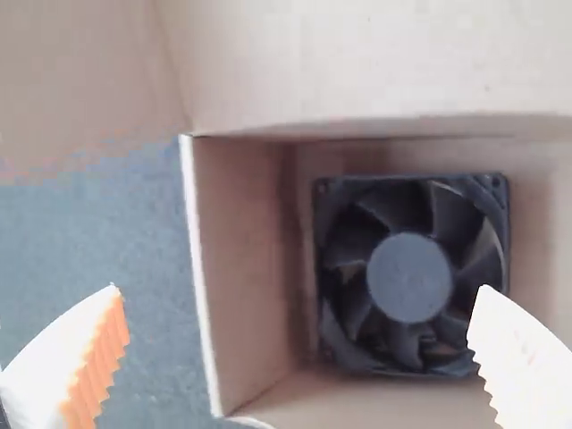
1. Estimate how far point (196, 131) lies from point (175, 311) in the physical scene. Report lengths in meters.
0.179
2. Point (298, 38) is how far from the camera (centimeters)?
15.5
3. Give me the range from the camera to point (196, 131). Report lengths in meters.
0.185
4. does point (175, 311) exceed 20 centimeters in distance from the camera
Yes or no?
yes
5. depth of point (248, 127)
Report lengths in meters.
0.175
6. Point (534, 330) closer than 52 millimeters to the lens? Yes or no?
no
